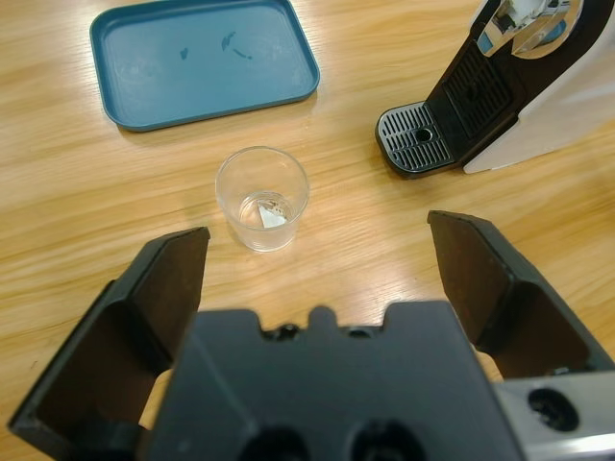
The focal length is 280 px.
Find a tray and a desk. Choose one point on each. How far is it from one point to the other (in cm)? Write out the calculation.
Tray: pixel (203, 58), depth ≈ 33.4 cm
Desk: pixel (86, 191), depth ≈ 28.1 cm
Gap across the image ≈ 19.3 cm
Depth gap = 33.4 − 28.1 = 5.3 cm
Straight-line distance = √(gap across the image² + depth gap²) = √(19.3² + 5.3²) = 20.0 cm
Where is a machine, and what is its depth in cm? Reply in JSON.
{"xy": [519, 85], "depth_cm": 22.8}
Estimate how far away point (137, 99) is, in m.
0.310
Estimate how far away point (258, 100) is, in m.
0.331
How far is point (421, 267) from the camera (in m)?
0.314
